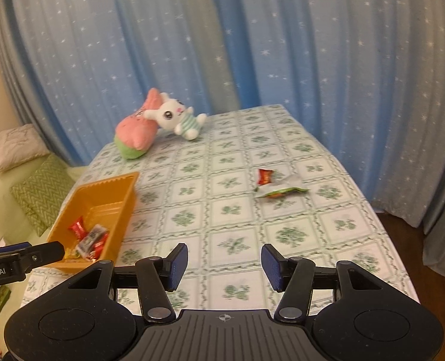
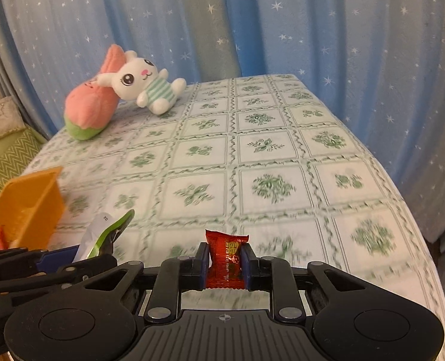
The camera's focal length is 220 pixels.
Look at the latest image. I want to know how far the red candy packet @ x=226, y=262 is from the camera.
about 130 mm
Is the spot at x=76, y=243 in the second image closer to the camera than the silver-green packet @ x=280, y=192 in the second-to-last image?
yes
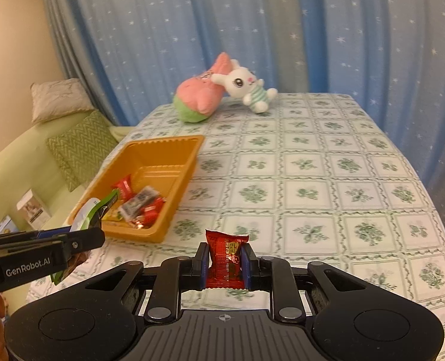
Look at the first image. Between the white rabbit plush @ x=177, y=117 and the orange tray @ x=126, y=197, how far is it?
about 342 mm
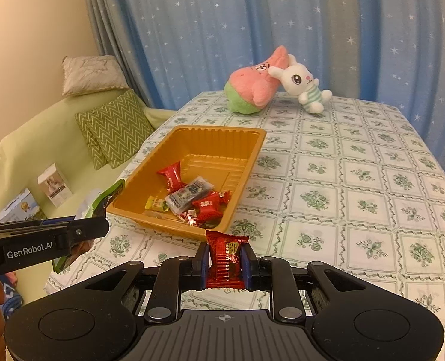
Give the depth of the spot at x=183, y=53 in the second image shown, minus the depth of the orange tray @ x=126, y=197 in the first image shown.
222 mm
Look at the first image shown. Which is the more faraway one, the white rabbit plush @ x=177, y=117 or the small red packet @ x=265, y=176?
the white rabbit plush
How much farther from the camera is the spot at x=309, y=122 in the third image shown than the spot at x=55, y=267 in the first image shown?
257 mm
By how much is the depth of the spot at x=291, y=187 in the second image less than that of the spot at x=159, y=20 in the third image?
576 mm
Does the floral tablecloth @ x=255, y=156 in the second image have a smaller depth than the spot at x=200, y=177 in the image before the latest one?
yes
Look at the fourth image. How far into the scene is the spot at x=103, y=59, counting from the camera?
about 1221 mm
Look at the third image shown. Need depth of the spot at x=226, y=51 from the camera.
about 848 mm
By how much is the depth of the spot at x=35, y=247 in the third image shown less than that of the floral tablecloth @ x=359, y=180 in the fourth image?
286 mm
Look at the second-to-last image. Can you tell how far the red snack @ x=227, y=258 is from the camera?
about 131 mm
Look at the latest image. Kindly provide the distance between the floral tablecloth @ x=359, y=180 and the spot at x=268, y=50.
about 769 mm
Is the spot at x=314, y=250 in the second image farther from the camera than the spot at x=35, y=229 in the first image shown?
no
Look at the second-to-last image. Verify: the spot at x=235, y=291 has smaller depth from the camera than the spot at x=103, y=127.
yes
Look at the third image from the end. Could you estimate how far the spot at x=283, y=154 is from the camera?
about 312 mm
